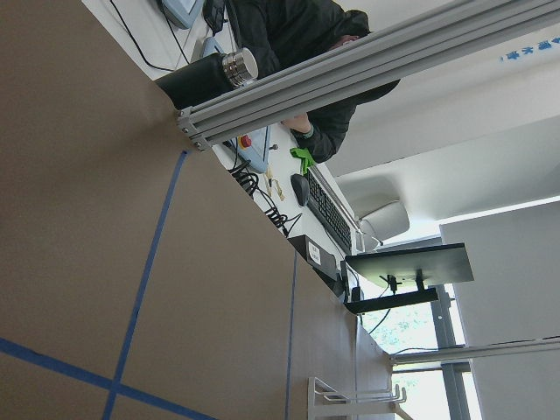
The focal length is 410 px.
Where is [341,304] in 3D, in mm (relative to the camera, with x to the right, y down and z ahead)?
(171, 259, 1137)

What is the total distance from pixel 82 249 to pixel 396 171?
7.444 feet

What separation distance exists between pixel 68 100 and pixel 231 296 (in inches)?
14.38

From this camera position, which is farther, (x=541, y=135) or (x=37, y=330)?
(x=541, y=135)

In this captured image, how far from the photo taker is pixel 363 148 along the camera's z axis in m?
2.559

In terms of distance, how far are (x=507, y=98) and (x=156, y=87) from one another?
7.366ft

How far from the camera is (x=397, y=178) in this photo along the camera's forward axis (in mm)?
2543

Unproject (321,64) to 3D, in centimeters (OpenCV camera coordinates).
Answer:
(5.3, -19.2, 52.8)

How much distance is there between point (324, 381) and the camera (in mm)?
901

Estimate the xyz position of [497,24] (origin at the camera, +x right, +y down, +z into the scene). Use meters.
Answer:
(0.250, -0.216, 0.466)

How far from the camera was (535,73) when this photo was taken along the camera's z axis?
224.5 centimetres

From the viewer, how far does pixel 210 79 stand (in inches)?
24.85

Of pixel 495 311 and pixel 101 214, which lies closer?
pixel 101 214

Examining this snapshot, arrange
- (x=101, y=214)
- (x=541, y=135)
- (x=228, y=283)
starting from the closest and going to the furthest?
(x=101, y=214) → (x=228, y=283) → (x=541, y=135)

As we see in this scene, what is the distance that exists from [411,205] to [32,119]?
261.9 centimetres

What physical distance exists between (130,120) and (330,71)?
0.269 m

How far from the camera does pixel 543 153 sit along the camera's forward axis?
2308 millimetres

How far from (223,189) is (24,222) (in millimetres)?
364

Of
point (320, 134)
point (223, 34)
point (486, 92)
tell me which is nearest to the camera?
point (223, 34)

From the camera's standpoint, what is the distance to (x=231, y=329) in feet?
2.080

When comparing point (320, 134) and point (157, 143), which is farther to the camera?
point (320, 134)

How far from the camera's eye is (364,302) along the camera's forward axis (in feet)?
4.422

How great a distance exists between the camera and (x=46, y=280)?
1.255ft
